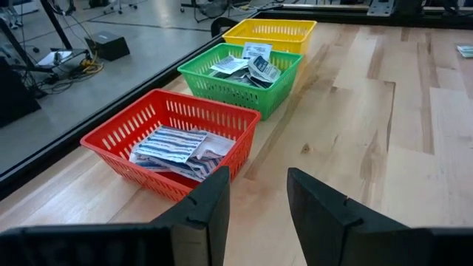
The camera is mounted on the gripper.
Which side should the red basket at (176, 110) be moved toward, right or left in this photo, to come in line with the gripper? Right.
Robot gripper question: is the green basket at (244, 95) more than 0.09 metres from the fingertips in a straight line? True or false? True.
